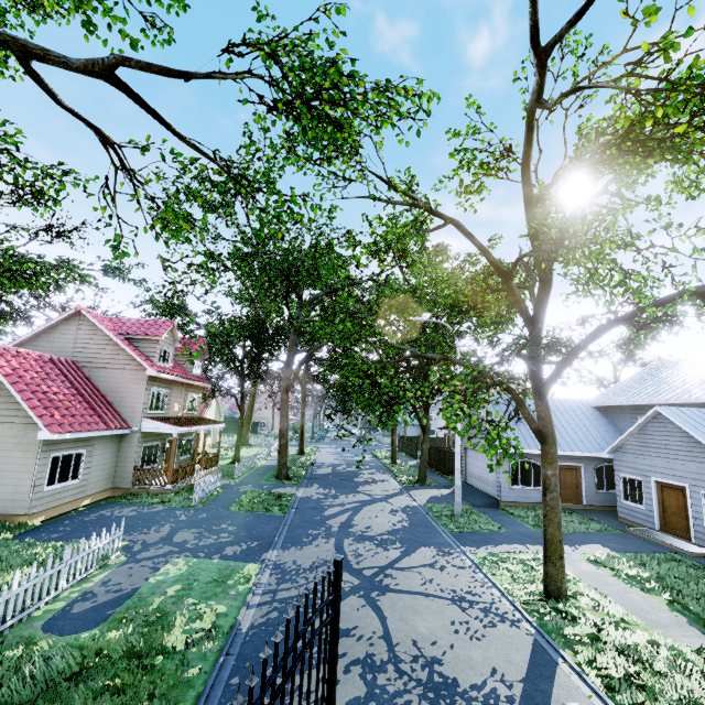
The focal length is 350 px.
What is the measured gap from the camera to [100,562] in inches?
388

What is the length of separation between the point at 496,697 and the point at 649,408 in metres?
19.7

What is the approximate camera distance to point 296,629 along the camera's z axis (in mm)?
3781

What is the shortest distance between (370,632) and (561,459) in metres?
17.0

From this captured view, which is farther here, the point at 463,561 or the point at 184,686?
the point at 463,561

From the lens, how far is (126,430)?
58.4 ft

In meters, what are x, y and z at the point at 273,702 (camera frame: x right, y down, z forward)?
(-0.76, 3.38, 3.41)

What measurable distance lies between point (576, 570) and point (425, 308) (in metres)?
13.3

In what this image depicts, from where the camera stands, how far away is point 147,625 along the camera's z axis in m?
7.66

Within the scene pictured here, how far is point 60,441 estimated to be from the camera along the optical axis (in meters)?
14.1

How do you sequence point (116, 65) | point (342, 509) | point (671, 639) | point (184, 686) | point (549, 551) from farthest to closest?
point (342, 509)
point (549, 551)
point (671, 639)
point (184, 686)
point (116, 65)

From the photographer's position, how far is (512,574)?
11.4 meters

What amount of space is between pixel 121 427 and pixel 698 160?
74.8 ft

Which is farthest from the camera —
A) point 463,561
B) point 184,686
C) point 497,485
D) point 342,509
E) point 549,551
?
point 497,485

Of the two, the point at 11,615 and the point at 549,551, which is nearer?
the point at 11,615

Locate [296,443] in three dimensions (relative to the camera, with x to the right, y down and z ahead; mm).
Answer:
(-8690, 14196, 55062)

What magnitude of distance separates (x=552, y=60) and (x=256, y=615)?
1577 cm

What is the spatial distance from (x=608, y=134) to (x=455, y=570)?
1319cm

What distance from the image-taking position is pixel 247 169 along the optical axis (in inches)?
1248

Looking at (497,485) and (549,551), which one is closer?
(549,551)

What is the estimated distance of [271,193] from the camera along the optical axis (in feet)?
26.2

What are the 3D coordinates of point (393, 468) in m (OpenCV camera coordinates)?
(3.83, 10.77, 32.66)

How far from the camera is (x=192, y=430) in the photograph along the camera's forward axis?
2019 cm
